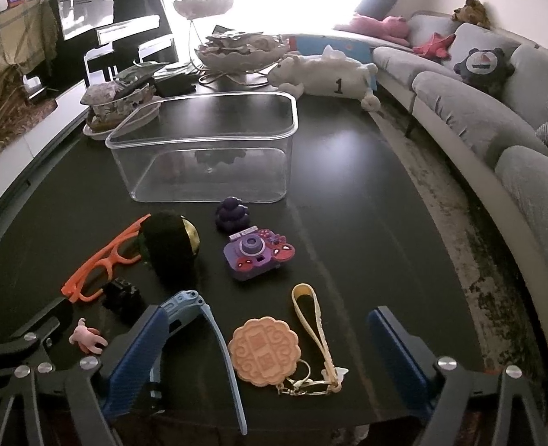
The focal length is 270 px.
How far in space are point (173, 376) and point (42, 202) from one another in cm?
40.6

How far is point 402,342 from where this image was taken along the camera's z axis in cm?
8.1

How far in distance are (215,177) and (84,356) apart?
0.796 feet

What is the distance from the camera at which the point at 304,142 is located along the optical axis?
0.434 metres

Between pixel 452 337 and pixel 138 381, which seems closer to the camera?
pixel 138 381

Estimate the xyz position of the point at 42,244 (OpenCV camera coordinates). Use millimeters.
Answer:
(-337, 29, 276)

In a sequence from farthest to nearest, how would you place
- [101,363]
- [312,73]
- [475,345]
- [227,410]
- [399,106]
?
1. [399,106]
2. [312,73]
3. [475,345]
4. [227,410]
5. [101,363]

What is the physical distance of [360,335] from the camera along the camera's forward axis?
0.211 meters

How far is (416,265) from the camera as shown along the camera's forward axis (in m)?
0.261

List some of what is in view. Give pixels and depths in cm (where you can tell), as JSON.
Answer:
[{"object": "grey sofa", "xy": [535, 174]}, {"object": "mooncake keychain", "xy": [265, 349], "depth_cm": 18.9}, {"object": "blue watch strap", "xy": [223, 347], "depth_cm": 17.8}]

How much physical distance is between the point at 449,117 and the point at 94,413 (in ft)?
3.873

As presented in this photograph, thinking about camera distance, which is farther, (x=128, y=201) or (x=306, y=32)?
(x=306, y=32)

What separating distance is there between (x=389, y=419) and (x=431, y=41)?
7.519 feet

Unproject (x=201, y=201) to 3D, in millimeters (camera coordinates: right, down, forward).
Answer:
(-92, -28, 330)

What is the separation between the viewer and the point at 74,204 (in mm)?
334

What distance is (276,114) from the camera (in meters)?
0.376

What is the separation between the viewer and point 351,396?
0.566 ft

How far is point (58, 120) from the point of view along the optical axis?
1128 millimetres
